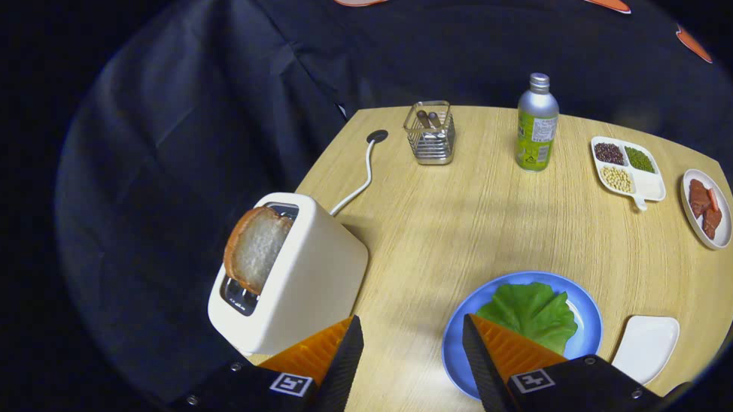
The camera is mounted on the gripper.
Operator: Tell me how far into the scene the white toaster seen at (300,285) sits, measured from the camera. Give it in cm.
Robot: approximately 24.7 centimetres
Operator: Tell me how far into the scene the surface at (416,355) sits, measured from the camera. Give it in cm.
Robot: approximately 26.6 centimetres
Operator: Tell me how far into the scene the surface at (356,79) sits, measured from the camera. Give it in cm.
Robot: approximately 81.3 centimetres
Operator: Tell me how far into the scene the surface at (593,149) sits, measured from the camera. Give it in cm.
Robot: approximately 30.5 centimetres
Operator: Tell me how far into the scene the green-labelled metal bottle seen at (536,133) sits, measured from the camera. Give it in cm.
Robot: approximately 28.6 centimetres
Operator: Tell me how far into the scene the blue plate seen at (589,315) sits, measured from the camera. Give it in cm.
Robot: approximately 17.4 centimetres
